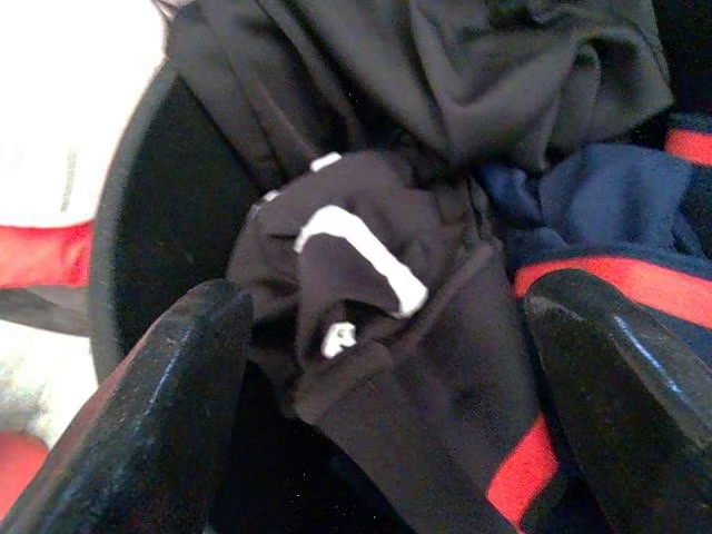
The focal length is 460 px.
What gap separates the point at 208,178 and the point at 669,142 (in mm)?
210

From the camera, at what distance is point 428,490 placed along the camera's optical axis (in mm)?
125

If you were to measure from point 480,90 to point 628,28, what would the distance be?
0.225ft

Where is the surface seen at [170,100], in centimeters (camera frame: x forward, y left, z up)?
(19.2, 8.1, 7.1)

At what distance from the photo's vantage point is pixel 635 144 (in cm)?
20.7

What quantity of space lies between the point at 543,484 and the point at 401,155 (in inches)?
5.63

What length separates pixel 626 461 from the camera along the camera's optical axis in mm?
69

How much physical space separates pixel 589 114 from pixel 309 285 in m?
0.15

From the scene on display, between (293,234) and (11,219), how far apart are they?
1.359ft

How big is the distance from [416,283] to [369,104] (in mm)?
99

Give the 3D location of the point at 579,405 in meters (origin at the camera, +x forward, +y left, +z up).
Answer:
(0.082, -0.040, -0.025)

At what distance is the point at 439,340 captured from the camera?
0.16 metres

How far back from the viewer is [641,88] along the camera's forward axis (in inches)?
7.66

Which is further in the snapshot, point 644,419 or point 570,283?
point 570,283

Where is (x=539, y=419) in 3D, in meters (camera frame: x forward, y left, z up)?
(0.143, -0.056, -0.049)

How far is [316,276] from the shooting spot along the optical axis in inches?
6.14

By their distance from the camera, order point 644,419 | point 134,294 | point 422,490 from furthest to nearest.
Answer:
point 134,294
point 422,490
point 644,419

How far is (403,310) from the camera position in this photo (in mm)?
166

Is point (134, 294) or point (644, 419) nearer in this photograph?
point (644, 419)

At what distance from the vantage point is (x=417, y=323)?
0.17m

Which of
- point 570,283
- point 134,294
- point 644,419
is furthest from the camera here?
point 134,294

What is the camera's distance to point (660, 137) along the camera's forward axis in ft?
0.68

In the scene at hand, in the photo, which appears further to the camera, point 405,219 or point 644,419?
point 405,219
